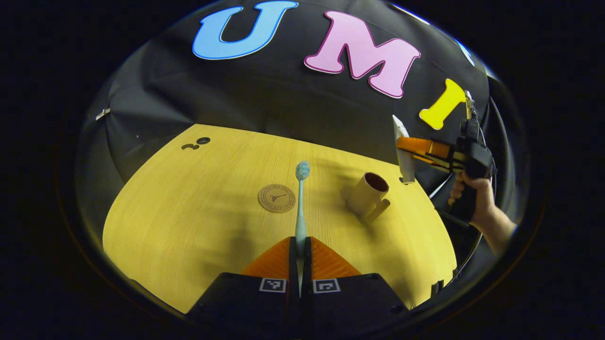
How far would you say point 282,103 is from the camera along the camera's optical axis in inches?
17.89

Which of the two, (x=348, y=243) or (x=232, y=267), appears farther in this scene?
(x=348, y=243)

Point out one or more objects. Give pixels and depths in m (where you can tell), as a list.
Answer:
- round brown coaster (276, 198): 0.349 m
- yellow wooden bench (189, 226): 0.222 m
- tan cup (368, 192): 0.322 m
- toothbrush (301, 203)
- white toothpaste (404, 153)

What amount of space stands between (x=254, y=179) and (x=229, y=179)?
0.215 ft

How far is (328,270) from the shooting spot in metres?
0.08

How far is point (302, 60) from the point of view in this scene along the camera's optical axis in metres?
0.32

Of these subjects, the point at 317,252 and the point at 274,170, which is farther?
the point at 274,170

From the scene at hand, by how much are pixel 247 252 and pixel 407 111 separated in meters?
0.71

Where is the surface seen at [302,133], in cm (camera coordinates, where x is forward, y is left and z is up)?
(56.9, -0.3, 17.4)

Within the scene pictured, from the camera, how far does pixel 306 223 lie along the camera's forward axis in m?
0.31

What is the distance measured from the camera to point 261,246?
0.801ft

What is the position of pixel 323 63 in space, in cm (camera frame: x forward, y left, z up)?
(32.8, -6.4, 36.7)

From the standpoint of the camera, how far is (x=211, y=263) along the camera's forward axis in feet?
0.60

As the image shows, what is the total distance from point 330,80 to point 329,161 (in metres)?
0.32

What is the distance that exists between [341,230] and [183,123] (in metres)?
0.71

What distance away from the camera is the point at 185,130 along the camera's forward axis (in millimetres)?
474

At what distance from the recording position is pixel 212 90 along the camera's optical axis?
0.38m

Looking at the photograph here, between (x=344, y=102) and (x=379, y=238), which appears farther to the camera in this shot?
(x=344, y=102)
